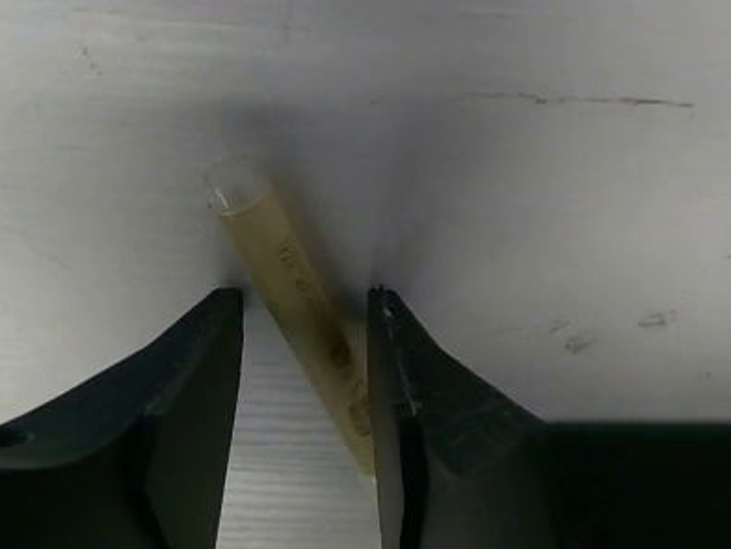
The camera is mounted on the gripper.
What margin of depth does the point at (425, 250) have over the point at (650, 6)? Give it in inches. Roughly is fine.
1 in

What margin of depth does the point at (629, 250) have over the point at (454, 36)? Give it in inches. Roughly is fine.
1 in

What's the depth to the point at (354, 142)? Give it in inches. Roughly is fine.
5 in

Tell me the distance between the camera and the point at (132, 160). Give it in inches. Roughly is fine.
5 in

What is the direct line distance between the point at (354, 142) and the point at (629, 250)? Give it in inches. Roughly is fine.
2 in

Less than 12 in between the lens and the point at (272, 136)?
Yes

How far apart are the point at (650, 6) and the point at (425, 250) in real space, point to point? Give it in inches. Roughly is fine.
2 in

